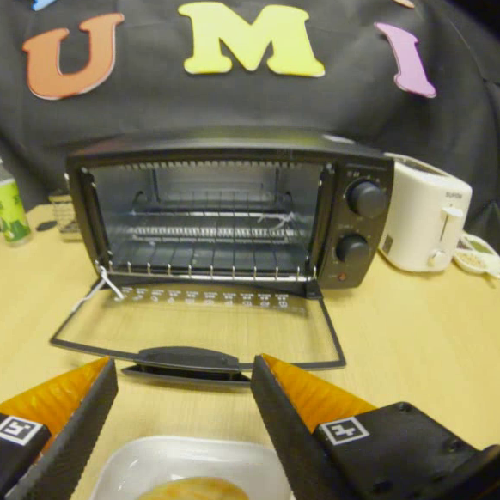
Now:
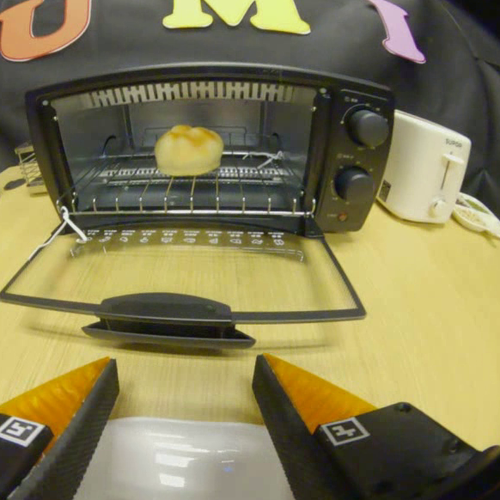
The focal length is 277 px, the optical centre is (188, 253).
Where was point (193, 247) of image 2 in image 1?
[212, 303]
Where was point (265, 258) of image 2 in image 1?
[272, 314]
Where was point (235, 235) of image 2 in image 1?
[247, 297]
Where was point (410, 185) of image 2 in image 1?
[410, 238]
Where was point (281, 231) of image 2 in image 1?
[286, 293]
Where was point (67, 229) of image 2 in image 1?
[105, 286]
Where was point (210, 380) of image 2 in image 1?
[221, 409]
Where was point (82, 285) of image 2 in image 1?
[117, 334]
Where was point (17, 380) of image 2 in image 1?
hidden
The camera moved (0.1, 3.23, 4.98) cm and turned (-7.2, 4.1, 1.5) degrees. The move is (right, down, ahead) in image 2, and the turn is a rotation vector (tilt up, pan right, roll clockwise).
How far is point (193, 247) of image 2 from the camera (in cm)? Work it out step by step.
In image 1: (212, 303)
Lens distortion: too large to triangulate
Depth by eye ≈ 27.7 cm
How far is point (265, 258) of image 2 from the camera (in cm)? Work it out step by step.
In image 1: (272, 314)
Lens distortion: too large to triangulate
Depth by eye ≈ 26.2 cm
